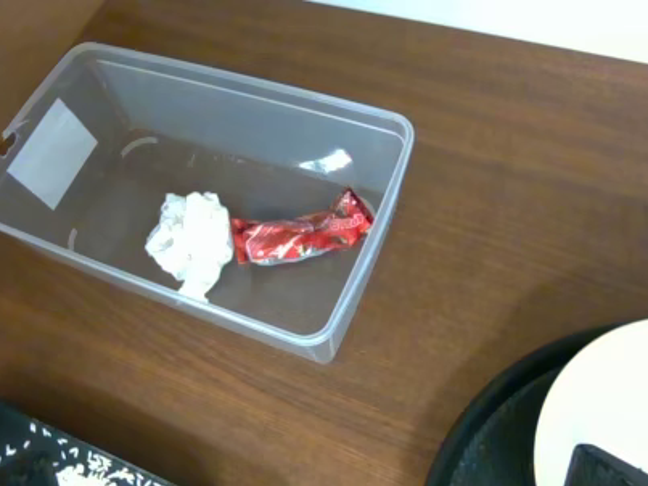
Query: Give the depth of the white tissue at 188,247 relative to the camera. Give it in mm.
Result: About 444 mm.
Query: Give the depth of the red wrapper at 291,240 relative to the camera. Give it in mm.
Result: About 430 mm.
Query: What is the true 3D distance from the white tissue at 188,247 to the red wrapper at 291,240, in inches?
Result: About 3.5 in.
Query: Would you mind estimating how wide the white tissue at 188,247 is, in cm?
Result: About 7.2 cm.
